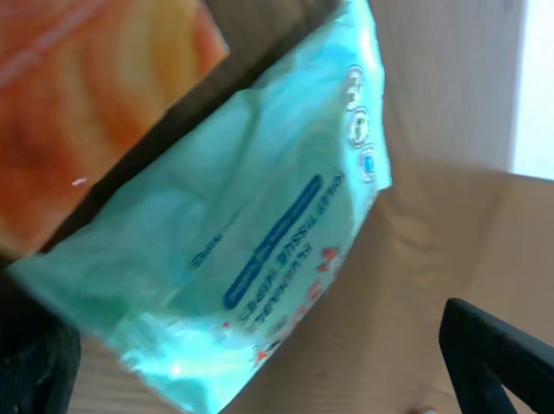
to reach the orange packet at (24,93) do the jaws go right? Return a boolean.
False

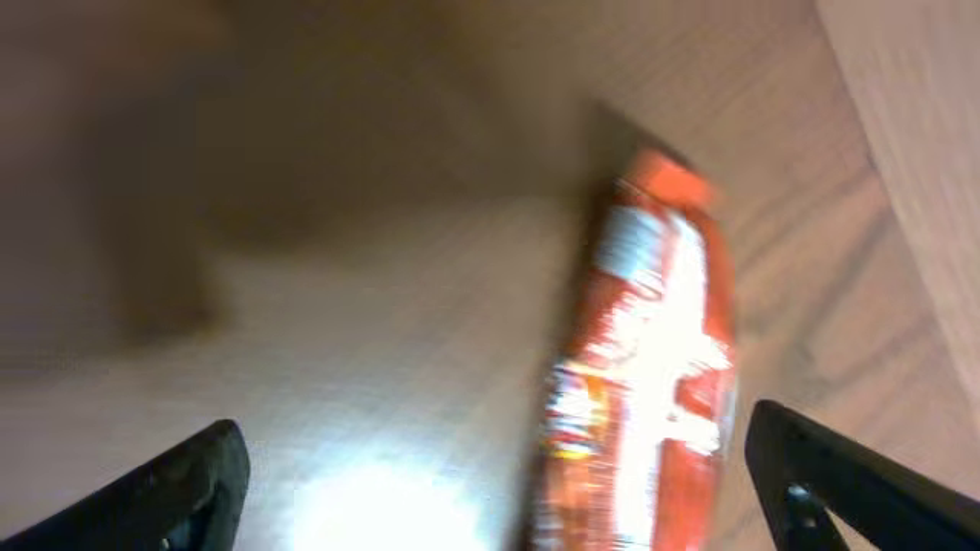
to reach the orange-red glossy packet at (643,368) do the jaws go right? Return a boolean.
True

